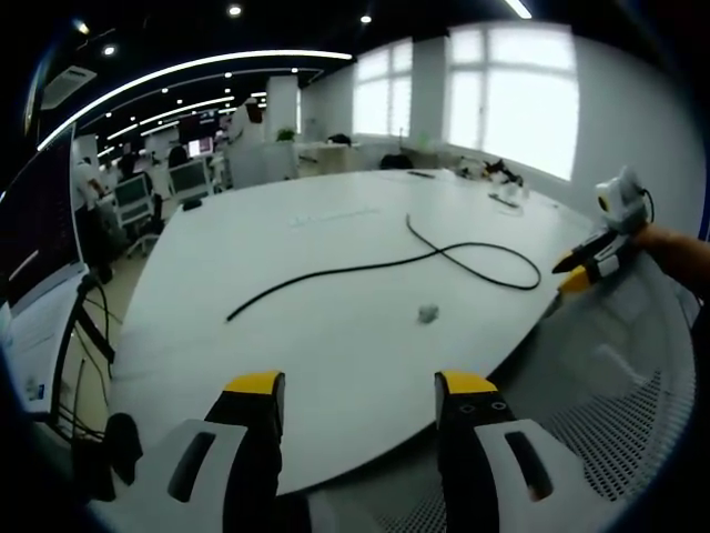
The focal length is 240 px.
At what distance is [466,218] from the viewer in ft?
2.389

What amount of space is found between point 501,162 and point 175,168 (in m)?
2.849

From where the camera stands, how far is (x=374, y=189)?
0.962 m

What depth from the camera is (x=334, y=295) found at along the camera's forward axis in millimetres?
386

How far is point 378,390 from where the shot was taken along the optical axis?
0.245 metres

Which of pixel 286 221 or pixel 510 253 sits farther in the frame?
pixel 286 221

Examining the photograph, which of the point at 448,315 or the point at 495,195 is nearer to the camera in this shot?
the point at 448,315

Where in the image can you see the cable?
(334, 272)

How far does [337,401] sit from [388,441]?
2.88 inches

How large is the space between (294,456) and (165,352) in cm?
24.8

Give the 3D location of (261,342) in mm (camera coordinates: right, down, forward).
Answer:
(-135, 102, 295)

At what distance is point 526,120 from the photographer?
58.26 inches

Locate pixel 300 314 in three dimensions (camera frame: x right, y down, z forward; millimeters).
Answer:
(-89, 70, 346)

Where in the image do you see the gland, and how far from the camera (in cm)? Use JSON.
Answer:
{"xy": [429, 314], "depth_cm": 34.0}

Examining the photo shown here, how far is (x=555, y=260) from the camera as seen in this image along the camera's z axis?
51.9 centimetres

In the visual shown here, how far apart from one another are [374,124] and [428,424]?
4.008 metres

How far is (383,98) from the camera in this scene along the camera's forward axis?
293.0 cm

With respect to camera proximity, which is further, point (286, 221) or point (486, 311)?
point (286, 221)

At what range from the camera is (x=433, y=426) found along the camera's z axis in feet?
0.673
